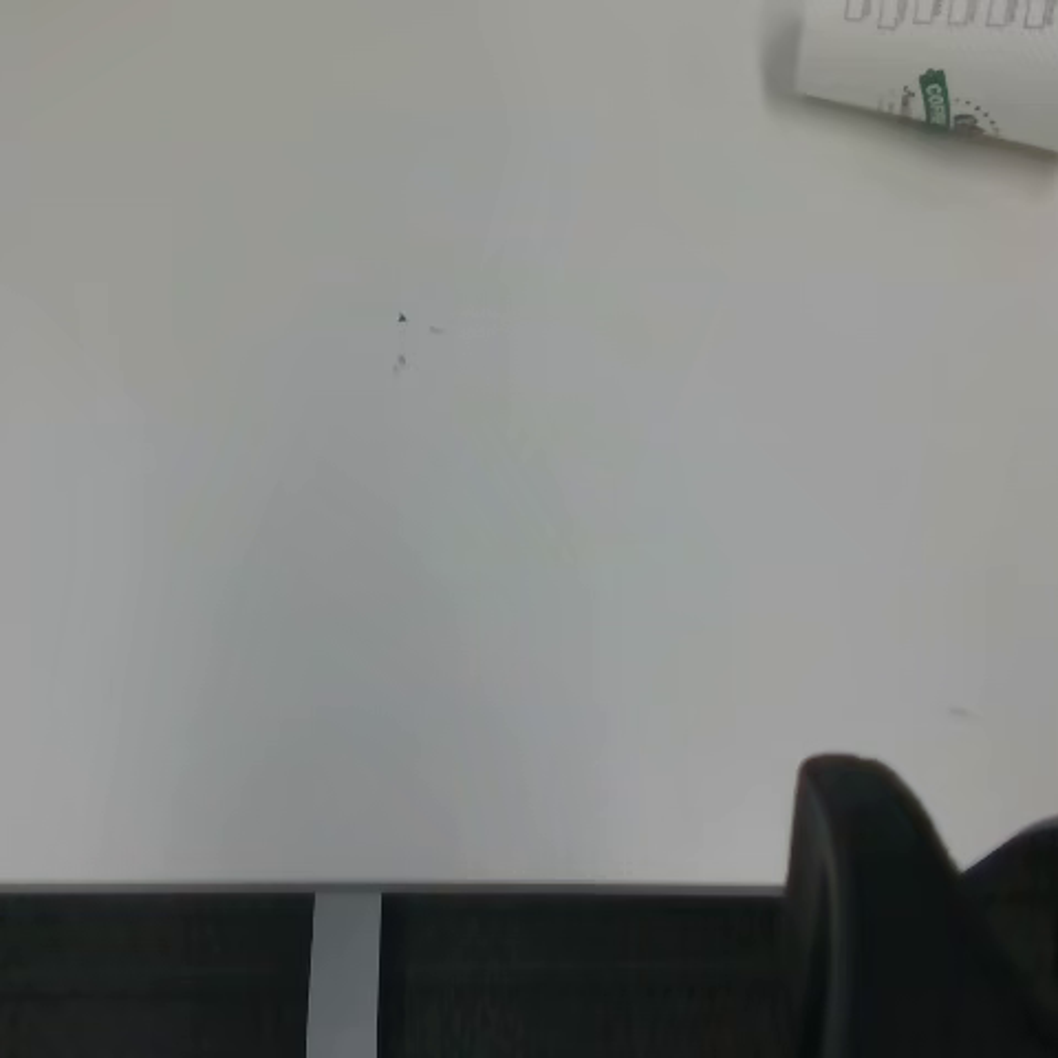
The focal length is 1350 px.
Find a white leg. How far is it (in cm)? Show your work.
Position in the image: (344, 986)
Edge pixels: (311, 974), (377, 976)
Size in pixels = sqrt((377 - 311)^2 + (976 - 974)^2) = 66 px
Real size ≈ 6.2 cm
Depth = focal length * real size / size in pixels = 1350 * 6.2 / 66 = 126.8 cm
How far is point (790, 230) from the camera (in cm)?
57.8
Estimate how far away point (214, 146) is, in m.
0.61
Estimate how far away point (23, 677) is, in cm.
50.4
